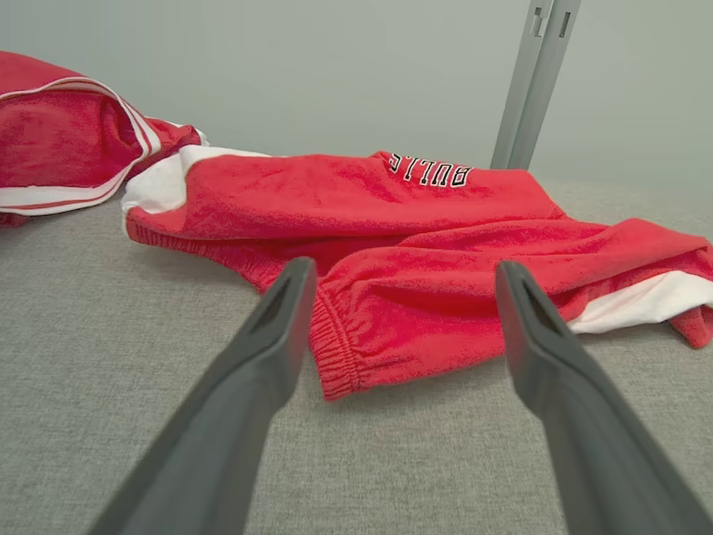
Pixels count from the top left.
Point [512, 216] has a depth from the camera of 27.1 centimeters.
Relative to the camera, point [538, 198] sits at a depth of 28.5 centimeters.
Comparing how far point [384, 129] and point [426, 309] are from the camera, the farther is point [384, 129].
